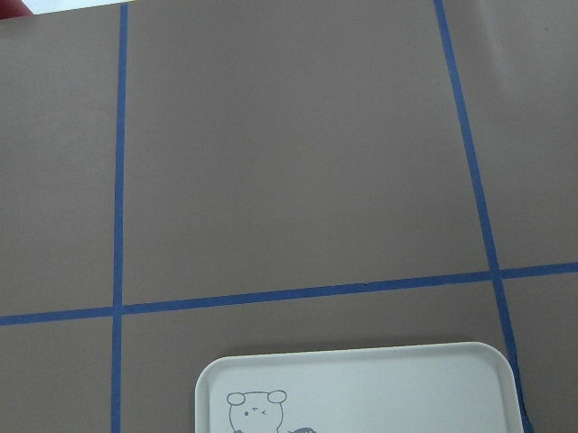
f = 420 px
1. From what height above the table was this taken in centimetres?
44.9 centimeters
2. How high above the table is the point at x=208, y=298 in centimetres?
0.0 centimeters
